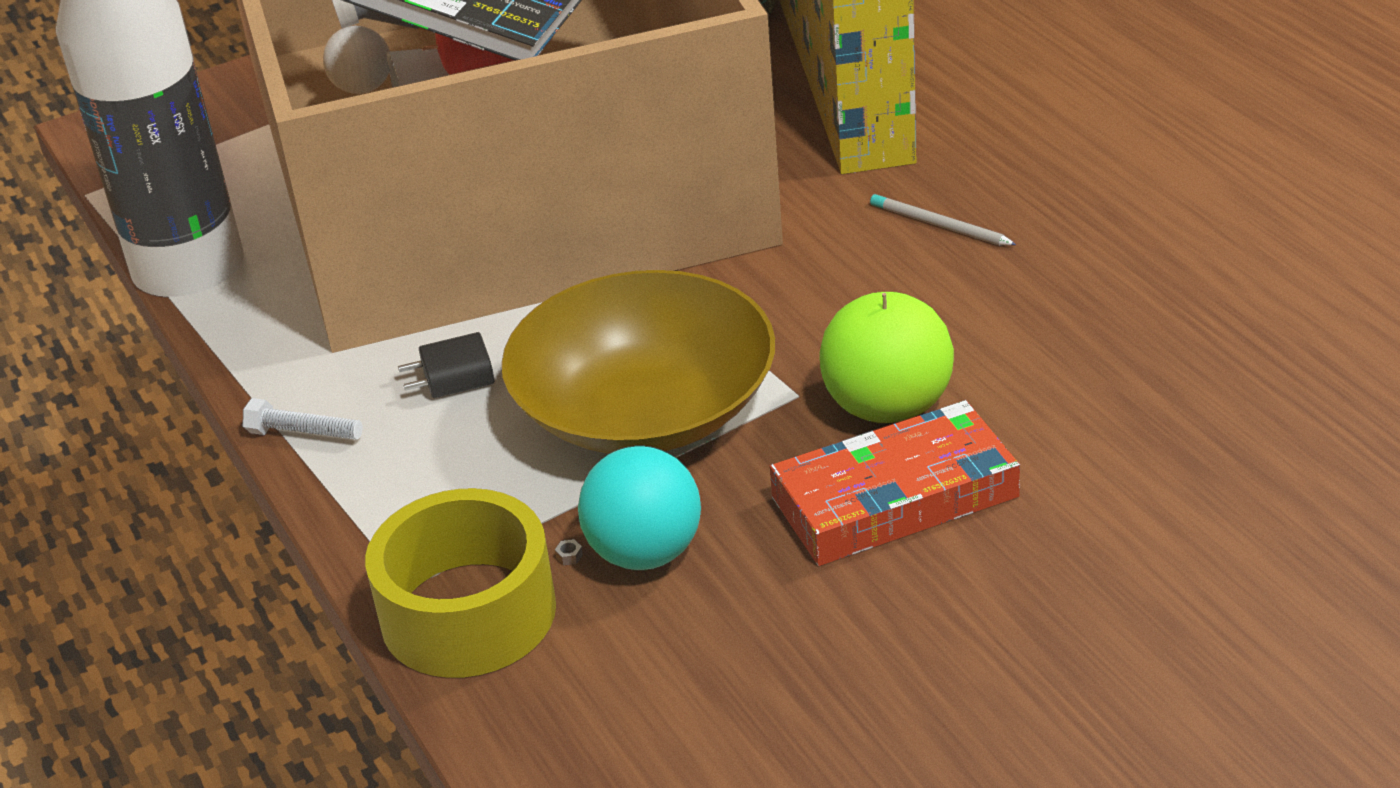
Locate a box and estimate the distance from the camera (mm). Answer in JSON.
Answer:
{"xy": [894, 482], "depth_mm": 1162}

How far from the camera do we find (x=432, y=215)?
1.297 m

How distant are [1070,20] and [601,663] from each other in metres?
0.716

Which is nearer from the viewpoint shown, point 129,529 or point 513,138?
point 513,138

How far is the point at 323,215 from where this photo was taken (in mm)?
1275

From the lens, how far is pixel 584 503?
3.723ft

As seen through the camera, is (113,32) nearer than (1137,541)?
No

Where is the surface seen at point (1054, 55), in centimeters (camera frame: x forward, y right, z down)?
(154.8, 25.9, -24.7)

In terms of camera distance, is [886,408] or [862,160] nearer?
[886,408]

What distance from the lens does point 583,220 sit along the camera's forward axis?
1.332 meters

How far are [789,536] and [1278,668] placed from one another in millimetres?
270

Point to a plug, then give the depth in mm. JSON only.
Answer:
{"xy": [452, 366], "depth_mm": 1282}

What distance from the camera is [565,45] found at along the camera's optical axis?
160.9 cm

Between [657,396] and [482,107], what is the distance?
0.201m

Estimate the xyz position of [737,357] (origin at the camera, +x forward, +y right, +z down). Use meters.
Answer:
(1.270, 0.022, -0.022)

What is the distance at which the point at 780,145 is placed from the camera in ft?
4.867

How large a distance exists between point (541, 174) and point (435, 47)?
0.168m

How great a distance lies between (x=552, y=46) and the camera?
1.610m

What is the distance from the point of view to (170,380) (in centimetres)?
254.5
